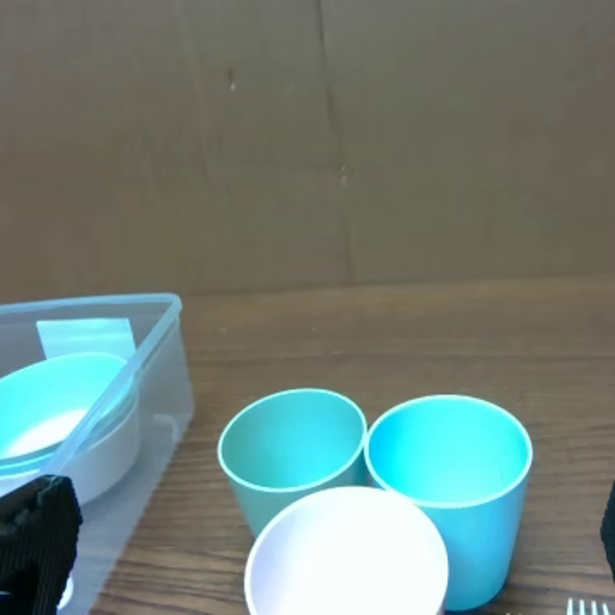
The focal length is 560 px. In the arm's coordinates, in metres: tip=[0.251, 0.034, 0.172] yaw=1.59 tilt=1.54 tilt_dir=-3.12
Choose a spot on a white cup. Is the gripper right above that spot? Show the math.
White cup: at (347, 556)
Where the gripper would land: below the image
Error right in the image ≈ -0.009 m
Error up in the image ≈ 0.086 m
Image right, in the arm's axes = (cos(yaw), sin(yaw)) = (cos(1.59), sin(1.59)) = (-0.019, 1.000)
Image up, in the arm's axes = (-sin(yaw), cos(yaw)) = (-1.000, -0.019)
Move = error right · image right + error up · image up = -0.009 · (-0.019, 1.000) + 0.086 · (-1.000, -0.019) = (-0.086, -0.011) m
Target = tip + move = (0.251, 0.034) + (-0.086, -0.011) = (0.165, 0.023) m
Distance to move = √((-0.086)² + (-0.011)²) = 0.087 m
Lined up (within 0.02 m)? 0.087 ≥ 0.02, so no
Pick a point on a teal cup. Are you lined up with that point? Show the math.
Teal cup: at (450, 453)
Where the gripper would land: below the image
Error right in the image ≈ 0.045 m
Error up in the image ≈ 0.162 m
Image right, in the arm's axes = (cos(yaw), sin(yaw)) = (cos(1.59), sin(1.59)) = (-0.019, 1.000)
Image up, in the arm's axes = (-sin(yaw), cos(yaw)) = (-1.000, -0.019)
Move = error right · image right + error up · image up = 0.045 · (-0.019, 1.000) + 0.162 · (-1.000, -0.019) = (-0.163, 0.042) m
Target = tip + move = (0.251, 0.034) + (-0.163, 0.042) = (0.088, 0.076) m
Distance to move = √((-0.163)² + 0.042²) = 0.168 m
Lined up (within 0.02 m)? 0.168 ≥ 0.02, so no
